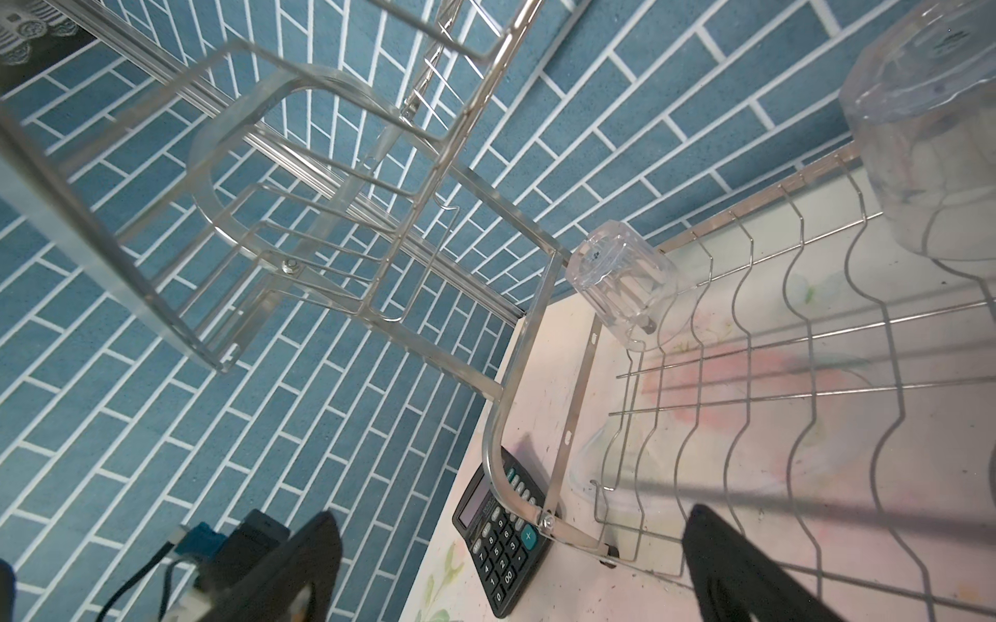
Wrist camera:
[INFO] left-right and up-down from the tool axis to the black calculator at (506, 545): 0.3 cm right, then 29.6 cm down.
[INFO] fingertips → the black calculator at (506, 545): 35.0 cm.
